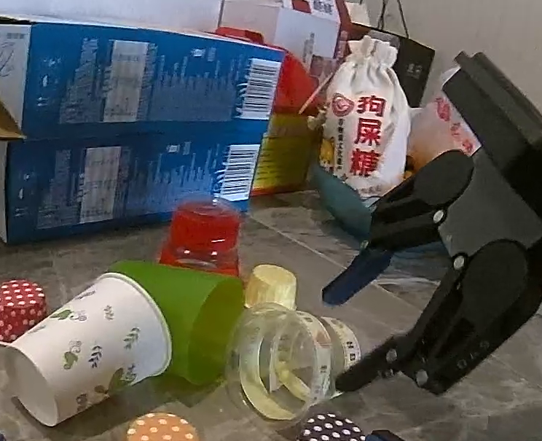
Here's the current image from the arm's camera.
Prompt: Is the white bag at (371,126) more in the foreground than the point at (425,323)?
Response: no

Prompt: Looking at this photo, what's the depth of the point at (226,284) in centimetres?
Response: ~33.4 cm

Prompt: Estimate the camera's range to the white leaf-print paper cup at (90,348). Answer in centimetres.
Response: ~26.7 cm

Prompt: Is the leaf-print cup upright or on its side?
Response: The leaf-print cup is lying on its side.

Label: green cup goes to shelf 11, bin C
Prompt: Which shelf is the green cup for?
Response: Shelf 11

Prompt: Does the camera see the point at (203,235) from a shorter distance than the green cup at (196,315)?
Response: no

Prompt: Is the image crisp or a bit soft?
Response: A bit soft and grainy

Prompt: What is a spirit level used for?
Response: It is used to check whether a surface is level or plumb.

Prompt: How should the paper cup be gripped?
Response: Gently, to avoid crushing it

